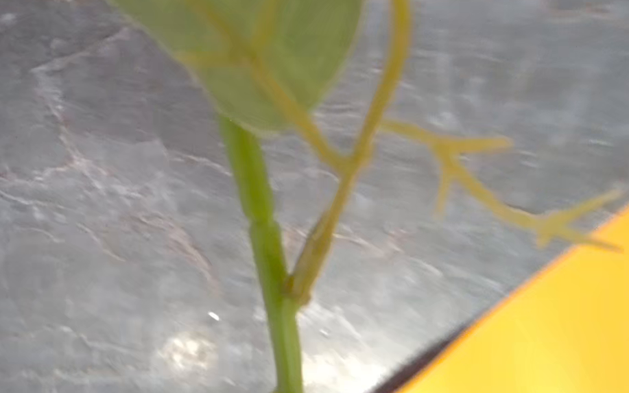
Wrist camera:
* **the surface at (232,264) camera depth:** 14 cm
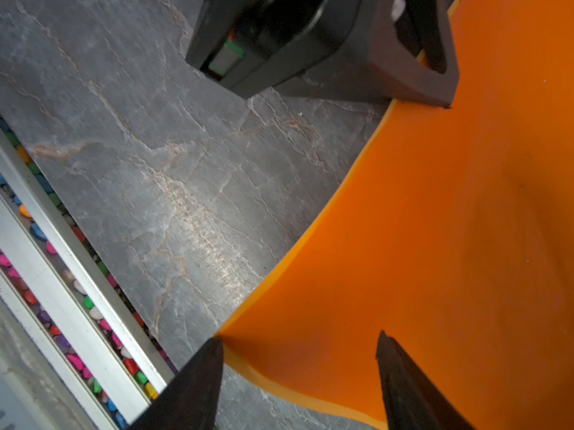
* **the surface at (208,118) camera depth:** 17 cm
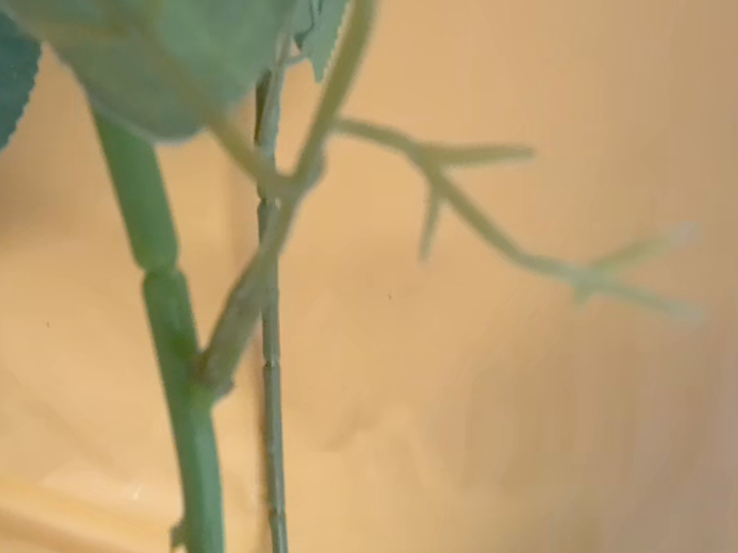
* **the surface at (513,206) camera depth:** 23 cm
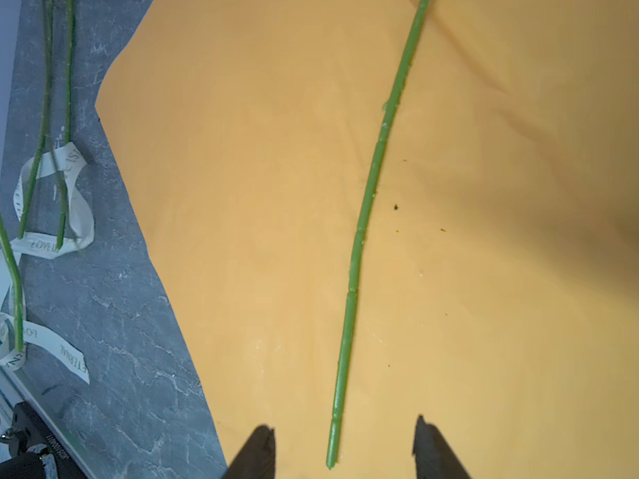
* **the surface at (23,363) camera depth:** 47 cm
